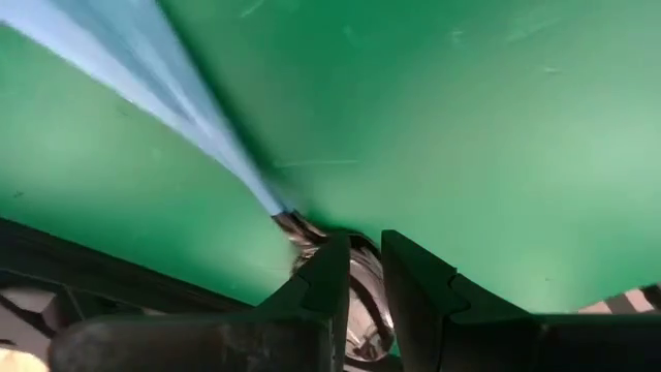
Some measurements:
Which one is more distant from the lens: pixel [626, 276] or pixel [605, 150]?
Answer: pixel [626, 276]
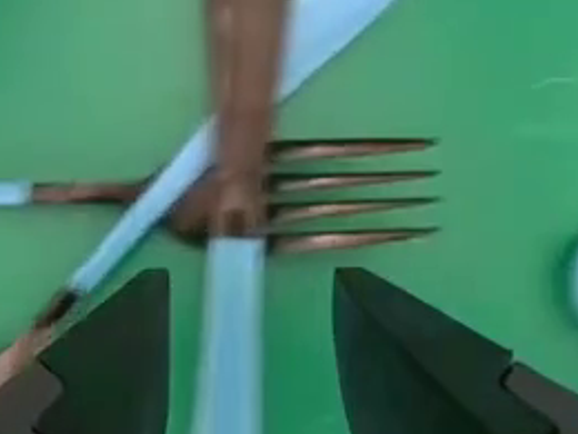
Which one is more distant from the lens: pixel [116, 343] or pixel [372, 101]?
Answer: pixel [372, 101]
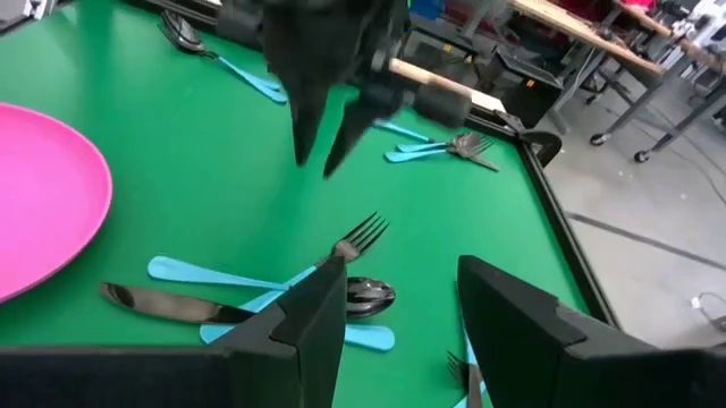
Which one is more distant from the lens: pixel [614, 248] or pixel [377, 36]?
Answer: pixel [614, 248]
